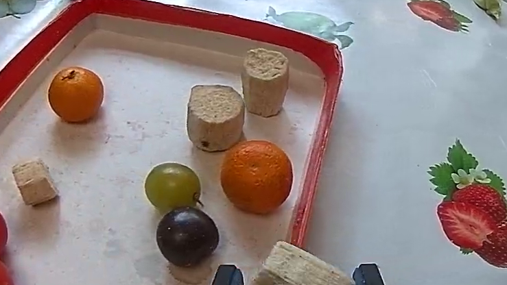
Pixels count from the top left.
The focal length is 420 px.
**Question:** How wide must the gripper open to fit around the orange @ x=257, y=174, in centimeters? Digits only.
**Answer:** 3.5

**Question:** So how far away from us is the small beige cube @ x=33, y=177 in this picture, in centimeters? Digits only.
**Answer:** 18.3

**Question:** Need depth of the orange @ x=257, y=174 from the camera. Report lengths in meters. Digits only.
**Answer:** 0.199

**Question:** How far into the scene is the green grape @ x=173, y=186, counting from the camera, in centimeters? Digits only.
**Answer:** 19.5

